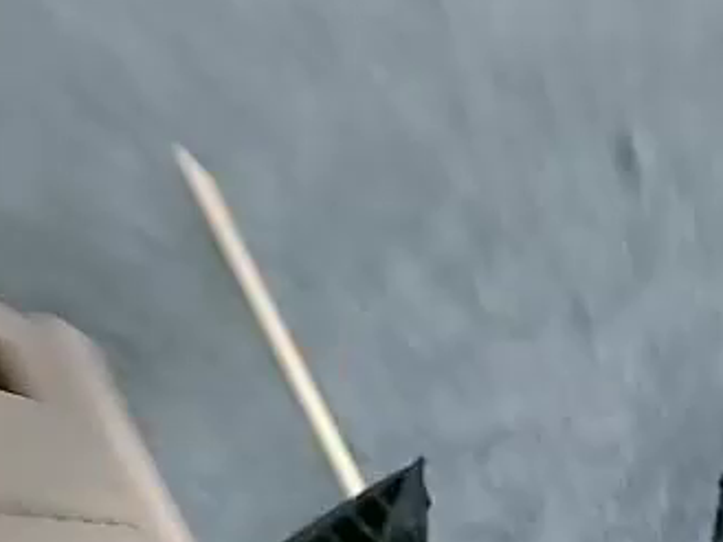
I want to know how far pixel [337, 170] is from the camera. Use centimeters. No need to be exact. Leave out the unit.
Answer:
33
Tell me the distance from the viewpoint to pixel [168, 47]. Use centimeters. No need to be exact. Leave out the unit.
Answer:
35
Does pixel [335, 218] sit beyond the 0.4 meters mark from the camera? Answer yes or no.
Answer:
no
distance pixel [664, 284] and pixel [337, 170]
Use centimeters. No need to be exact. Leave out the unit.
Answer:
11
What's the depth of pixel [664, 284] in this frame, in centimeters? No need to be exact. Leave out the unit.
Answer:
29
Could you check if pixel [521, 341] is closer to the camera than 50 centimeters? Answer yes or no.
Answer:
yes
